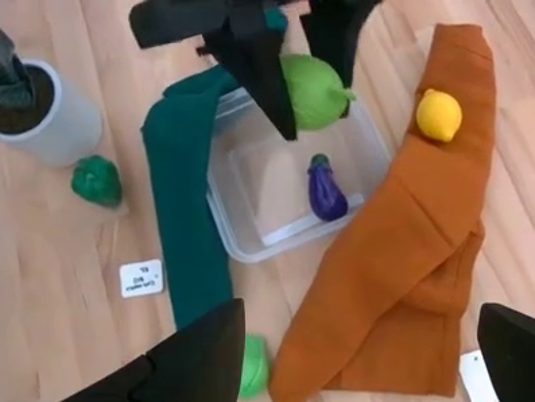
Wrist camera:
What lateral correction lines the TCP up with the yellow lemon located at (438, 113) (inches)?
Right: 4.3 inches
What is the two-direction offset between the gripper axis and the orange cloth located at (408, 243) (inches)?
Right: 2.8 inches, then down: 3.1 inches
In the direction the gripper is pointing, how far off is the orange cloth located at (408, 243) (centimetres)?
Approx. 26.9 centimetres
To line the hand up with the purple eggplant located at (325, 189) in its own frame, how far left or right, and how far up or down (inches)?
Left: 0.1 inches, then down: 1.7 inches
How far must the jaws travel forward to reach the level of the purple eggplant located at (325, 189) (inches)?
Approx. 13.0 inches
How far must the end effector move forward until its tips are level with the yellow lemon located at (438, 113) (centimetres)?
Approx. 35.8 centimetres
